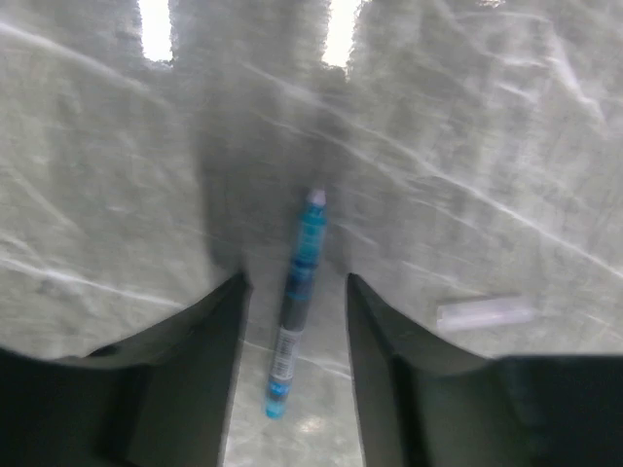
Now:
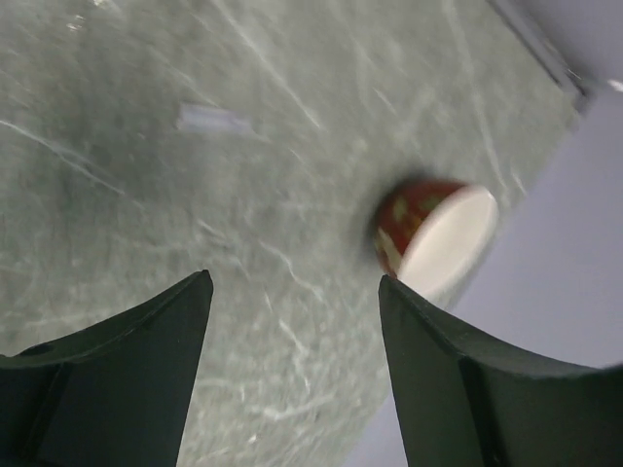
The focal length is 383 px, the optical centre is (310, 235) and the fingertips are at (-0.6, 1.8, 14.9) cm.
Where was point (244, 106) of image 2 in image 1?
[519, 286]
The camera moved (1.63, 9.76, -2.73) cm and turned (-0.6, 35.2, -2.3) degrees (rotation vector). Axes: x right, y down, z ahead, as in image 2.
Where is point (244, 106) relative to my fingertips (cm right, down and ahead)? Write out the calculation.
Match in image 1: (519, 286)
Lens distortion: small
Corrected for the turn = (519, 286) rotated by (0.6, -35.2, 2.3) degrees = (264, 279)
Shift in y = 279 - 106 = 173 px
Pixels from centre = 279 - 235 = 44 px
Depth = (focal length * move down - pixels from centre * move ahead) / shift = (383 * 9.76 - 44 * (-2.73)) / 173 = (3738.08 - (-120.12)) / 173 = 3858.2 / 173 = 22.3 cm
Right of the camera = (x - centre x) * depth / focal length = (244 - 310) * 22.3 / 383 = -3.8 cm
Down from the camera = (y - centre y) * depth / focal length = (106 - 235) * 22.3 / 383 = -7.5 cm
From the fingertips = (right, down, depth) - fingertips = (-3.8, -7.5, 22.3) - (-0.6, 1.8, 14.9) = (-3.2, -9.3, 7.4) cm
Would the fingertips close on that exact spot? no
